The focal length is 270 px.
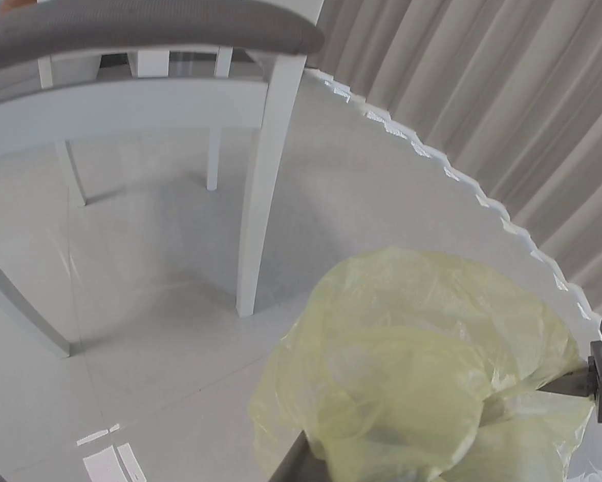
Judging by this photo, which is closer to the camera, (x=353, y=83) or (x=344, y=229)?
(x=344, y=229)

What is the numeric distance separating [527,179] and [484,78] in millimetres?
532

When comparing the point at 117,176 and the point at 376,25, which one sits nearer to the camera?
the point at 117,176

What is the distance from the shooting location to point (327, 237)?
2.225ft

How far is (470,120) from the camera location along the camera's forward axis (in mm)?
1096

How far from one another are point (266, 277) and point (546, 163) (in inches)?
49.24

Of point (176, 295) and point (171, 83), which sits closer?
point (171, 83)

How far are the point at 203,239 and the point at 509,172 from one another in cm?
127.7

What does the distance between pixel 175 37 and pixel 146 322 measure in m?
0.445

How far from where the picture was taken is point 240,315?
0.480 m

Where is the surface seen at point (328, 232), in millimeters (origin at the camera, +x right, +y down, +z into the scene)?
(71, -23, 694)

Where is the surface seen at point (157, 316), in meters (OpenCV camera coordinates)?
(-0.262, 0.132, 0.445)

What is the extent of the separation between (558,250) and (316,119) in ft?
4.313

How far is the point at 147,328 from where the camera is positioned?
427 mm

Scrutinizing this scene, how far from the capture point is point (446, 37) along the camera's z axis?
3.373ft

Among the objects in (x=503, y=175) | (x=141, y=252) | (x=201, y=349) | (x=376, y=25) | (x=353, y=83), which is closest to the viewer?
(x=201, y=349)

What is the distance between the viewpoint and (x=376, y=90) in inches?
57.33

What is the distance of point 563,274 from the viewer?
0.844 metres

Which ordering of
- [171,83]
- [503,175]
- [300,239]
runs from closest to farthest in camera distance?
[171,83] → [300,239] → [503,175]

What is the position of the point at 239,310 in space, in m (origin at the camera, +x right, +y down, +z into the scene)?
(-0.113, 0.124, 0.471)

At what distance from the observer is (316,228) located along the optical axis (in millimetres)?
694

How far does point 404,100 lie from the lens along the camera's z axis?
132.9 centimetres

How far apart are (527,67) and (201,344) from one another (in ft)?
4.919
